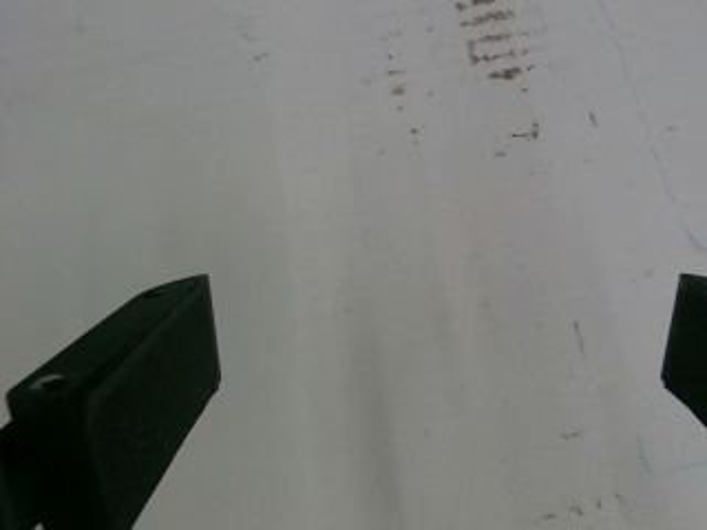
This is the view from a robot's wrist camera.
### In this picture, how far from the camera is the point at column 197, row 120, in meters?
I'd say 0.227 meters.

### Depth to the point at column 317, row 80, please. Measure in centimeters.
23.1 centimeters, roughly.

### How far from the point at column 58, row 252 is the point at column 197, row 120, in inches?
3.2 inches or so.

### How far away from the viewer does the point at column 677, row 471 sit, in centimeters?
18.2 centimeters or so.

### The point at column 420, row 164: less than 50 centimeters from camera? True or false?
true

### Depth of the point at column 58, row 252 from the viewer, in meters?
The point at column 58, row 252 sits about 0.214 meters away.

